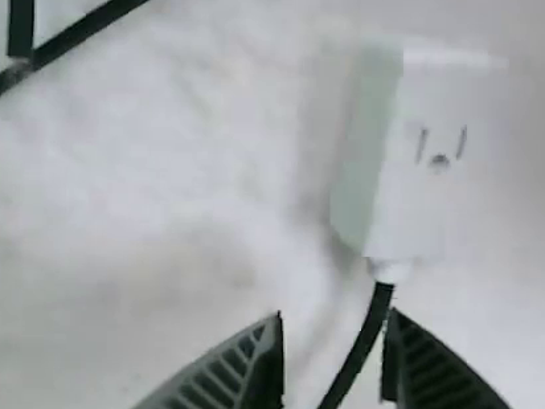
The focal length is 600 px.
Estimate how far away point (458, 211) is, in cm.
15.9
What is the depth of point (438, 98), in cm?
14.9
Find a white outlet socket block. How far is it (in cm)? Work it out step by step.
Position in the image: (417, 106)
Endpoints: (388, 281), (433, 46)
Size in the image = √((433 - 388)² + (281 - 46)²) = 239 px
True size ≈ 6.2 cm
Depth = focal length × true size / size in the image = 600 × 6.2 / 239 = 15.6 cm
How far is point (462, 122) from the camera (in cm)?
15.1
